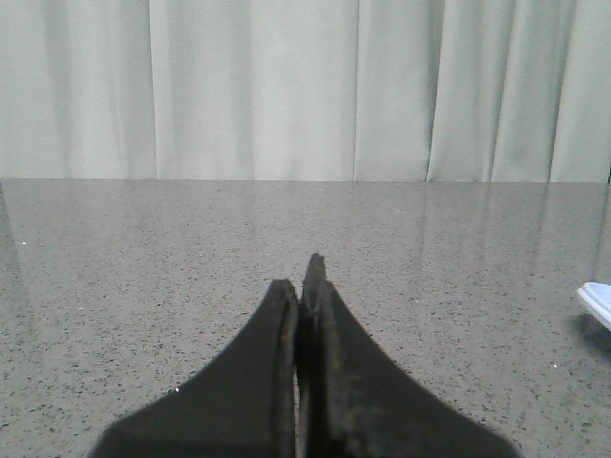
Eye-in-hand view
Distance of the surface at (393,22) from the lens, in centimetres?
~67.4 cm
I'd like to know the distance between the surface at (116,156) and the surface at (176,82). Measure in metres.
~0.152 m
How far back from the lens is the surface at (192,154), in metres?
~0.736 m
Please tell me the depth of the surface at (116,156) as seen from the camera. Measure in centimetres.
~73.7 cm
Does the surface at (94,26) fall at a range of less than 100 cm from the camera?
yes
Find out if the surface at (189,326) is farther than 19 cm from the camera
yes
